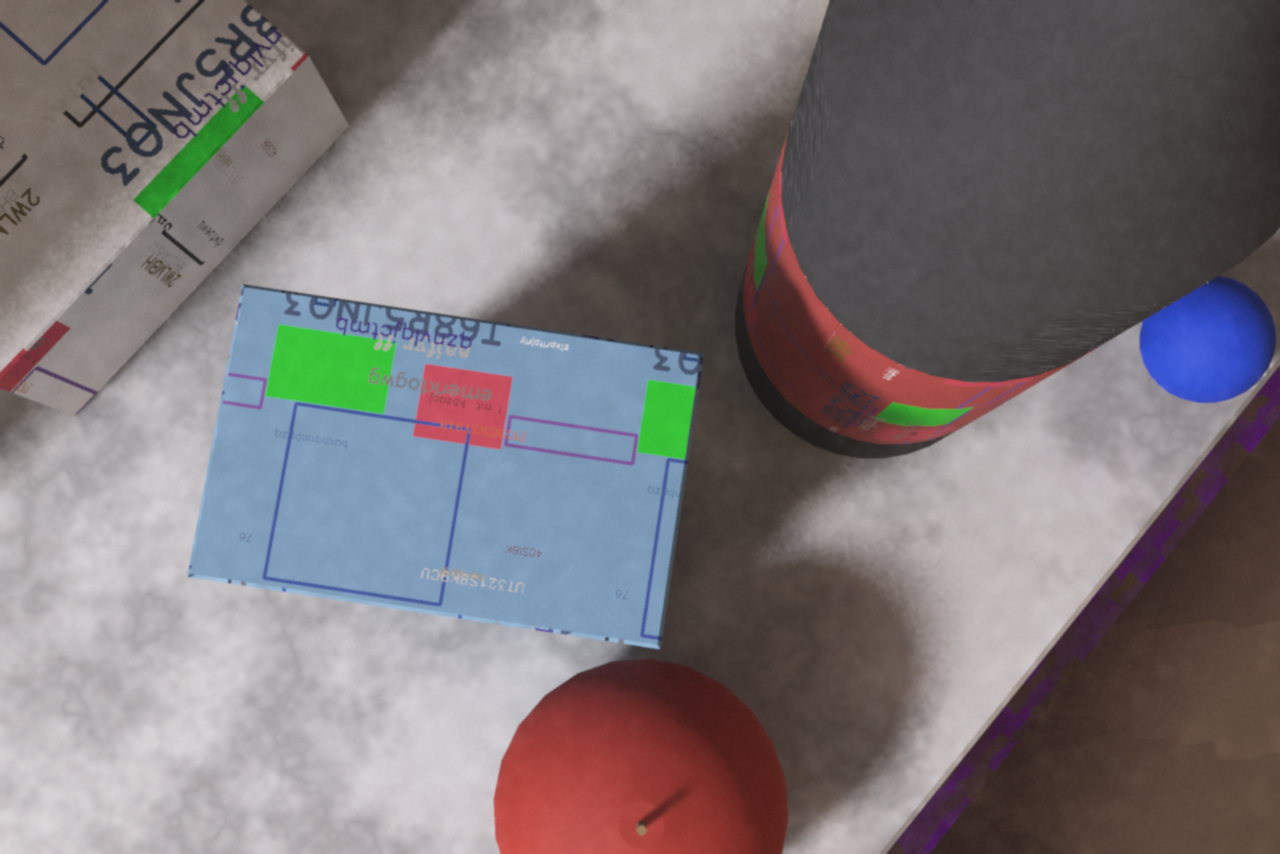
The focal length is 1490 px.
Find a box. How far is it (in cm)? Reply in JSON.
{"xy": [448, 466], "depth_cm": 31.0}
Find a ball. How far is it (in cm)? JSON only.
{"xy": [1210, 342], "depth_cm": 44.6}
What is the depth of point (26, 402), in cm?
48.1
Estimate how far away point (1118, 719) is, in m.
1.11
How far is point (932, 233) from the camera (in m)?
0.25
